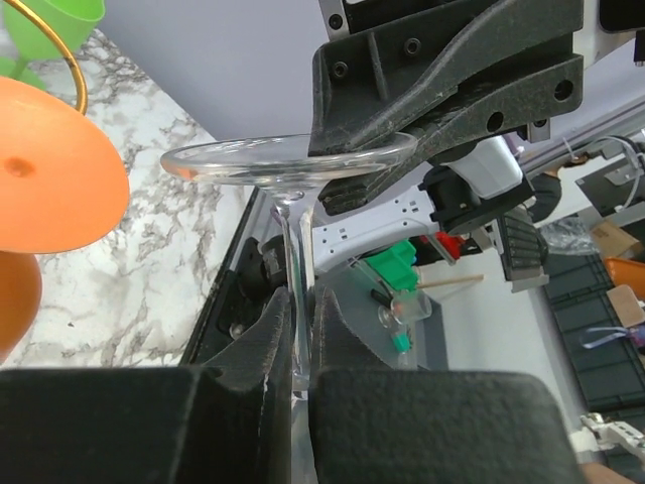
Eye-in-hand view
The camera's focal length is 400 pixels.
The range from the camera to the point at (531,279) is 81 centimeters.
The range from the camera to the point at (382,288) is 103 centimeters.
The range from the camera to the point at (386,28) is 15 centimeters.
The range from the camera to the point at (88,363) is 44 centimeters.
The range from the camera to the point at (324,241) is 57 centimeters.
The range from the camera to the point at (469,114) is 14 centimeters.
